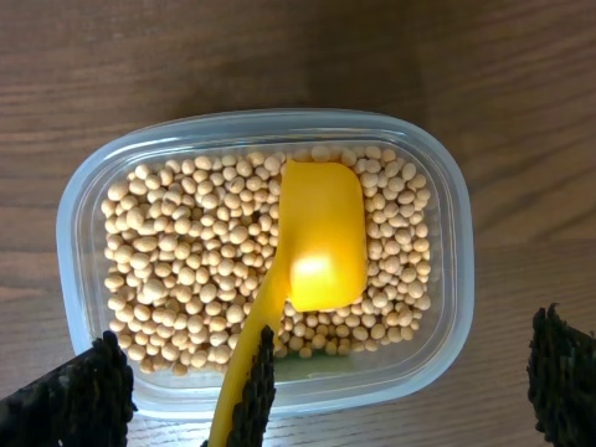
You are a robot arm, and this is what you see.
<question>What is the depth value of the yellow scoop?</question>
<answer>Roughly 15.0 cm from the viewpoint.</answer>
